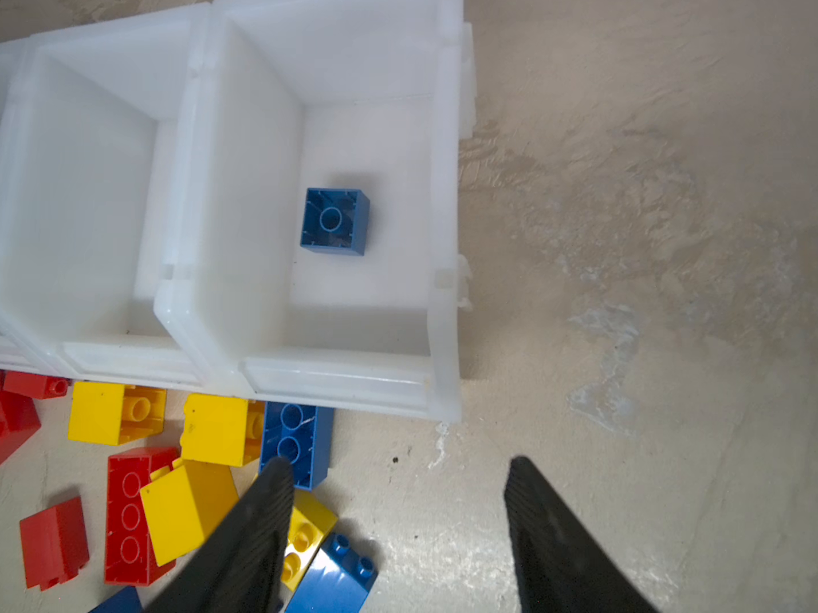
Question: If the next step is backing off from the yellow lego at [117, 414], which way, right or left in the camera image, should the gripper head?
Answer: Right

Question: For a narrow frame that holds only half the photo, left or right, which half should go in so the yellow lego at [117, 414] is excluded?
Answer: Right

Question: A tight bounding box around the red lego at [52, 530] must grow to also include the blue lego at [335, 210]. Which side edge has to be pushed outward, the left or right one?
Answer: Right

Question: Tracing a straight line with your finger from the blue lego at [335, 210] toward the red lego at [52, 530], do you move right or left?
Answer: Left

